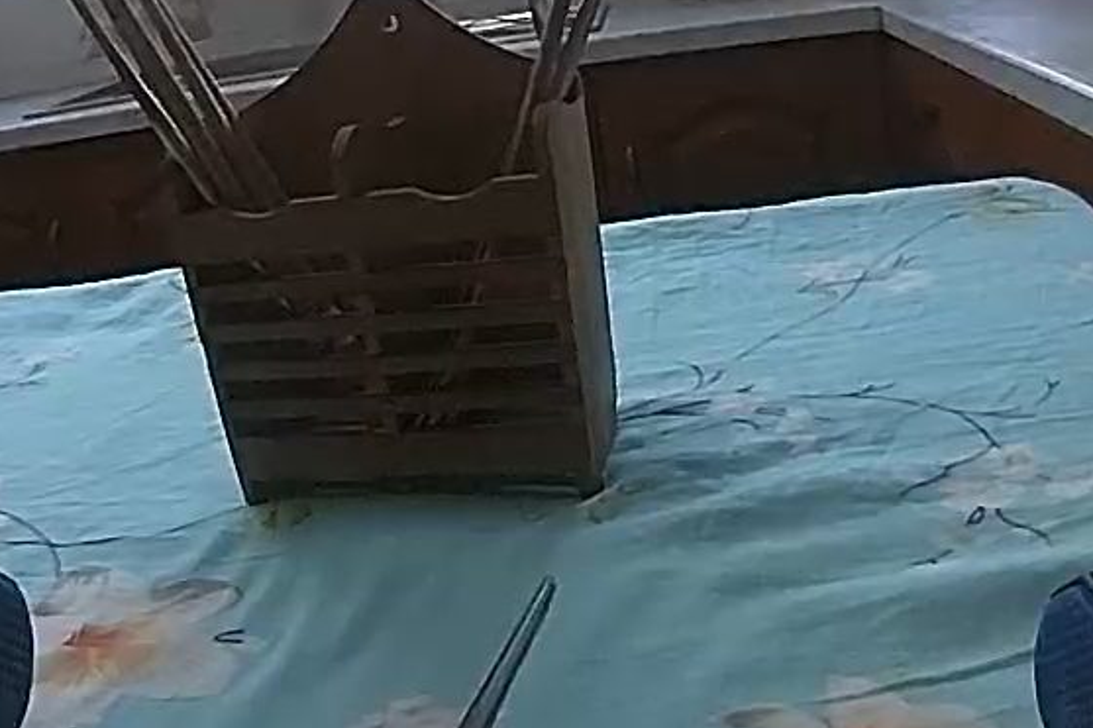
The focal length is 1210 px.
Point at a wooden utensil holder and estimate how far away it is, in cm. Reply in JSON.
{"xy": [397, 332], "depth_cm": 42.8}
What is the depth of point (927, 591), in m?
0.326
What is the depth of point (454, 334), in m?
0.424
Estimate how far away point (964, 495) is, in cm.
37.3
